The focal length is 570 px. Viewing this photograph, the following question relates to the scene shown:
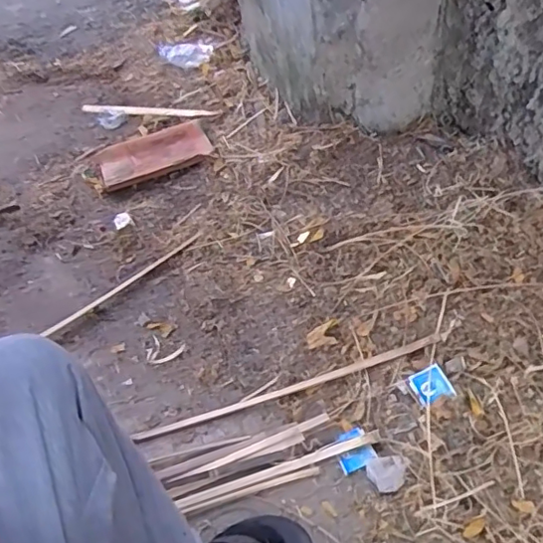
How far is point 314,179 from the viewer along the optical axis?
1305 mm

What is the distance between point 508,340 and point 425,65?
66.3 cm

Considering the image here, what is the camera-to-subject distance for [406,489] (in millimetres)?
864

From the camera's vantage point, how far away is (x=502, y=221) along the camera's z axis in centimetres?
112.1

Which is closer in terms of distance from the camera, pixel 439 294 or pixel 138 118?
pixel 439 294

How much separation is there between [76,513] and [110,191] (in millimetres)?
1090

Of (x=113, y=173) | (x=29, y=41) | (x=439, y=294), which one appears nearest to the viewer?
(x=439, y=294)

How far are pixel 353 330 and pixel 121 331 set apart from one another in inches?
18.36

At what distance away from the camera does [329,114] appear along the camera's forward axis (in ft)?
4.48

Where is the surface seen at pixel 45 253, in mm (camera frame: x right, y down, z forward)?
(-534, -43, 1339)

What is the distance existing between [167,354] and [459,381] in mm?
537

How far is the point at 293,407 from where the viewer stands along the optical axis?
985 millimetres

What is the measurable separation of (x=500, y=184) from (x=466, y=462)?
56.7 cm

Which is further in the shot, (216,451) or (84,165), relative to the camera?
(84,165)

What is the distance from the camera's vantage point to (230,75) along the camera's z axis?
5.683 feet

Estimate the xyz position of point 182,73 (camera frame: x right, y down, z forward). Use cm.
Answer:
(-28.0, -62.3, 178.3)

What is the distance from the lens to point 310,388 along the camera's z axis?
100.2 cm

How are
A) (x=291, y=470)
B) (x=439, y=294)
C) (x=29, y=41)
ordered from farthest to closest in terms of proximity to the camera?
(x=29, y=41), (x=439, y=294), (x=291, y=470)

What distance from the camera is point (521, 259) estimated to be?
3.527 ft

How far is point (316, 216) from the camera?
1.24m

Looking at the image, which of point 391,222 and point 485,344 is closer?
point 485,344

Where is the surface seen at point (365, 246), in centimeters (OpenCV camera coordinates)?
(19.3, -5.2, 116.6)

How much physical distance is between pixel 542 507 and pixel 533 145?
0.70 m
